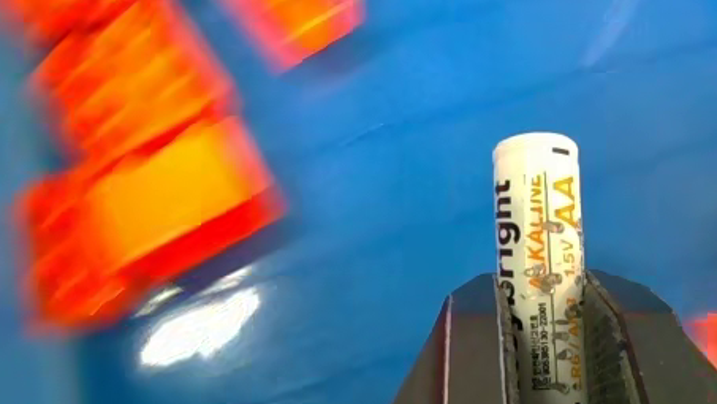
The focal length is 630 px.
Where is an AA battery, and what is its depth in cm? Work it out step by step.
Pixel: (537, 268)
Edge pixels: (505, 292), (581, 289)
Span in the image = √((581 − 505)² + (292 − 289)²) = 76 px
Physical span ≈ 1.1 cm
Depth = focal length × physical span ÷ span in the image = 630 × 1.1 ÷ 76 = 9.1 cm
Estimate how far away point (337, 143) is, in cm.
15.2
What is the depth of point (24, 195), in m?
0.137
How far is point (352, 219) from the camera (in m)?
0.146
